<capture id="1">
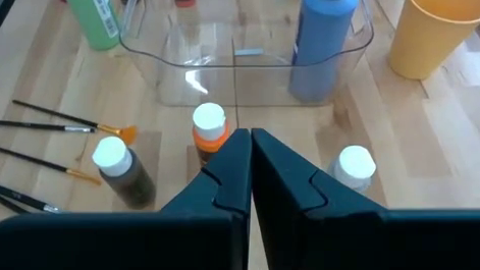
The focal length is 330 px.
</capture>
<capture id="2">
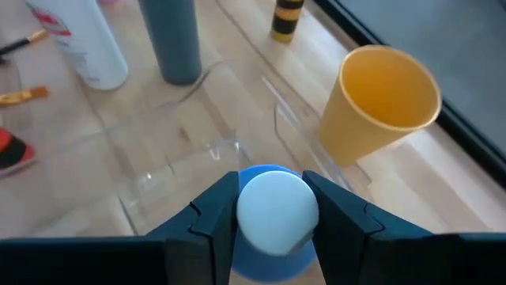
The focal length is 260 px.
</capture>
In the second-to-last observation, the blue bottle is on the right.
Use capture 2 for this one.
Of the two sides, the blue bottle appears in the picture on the left.
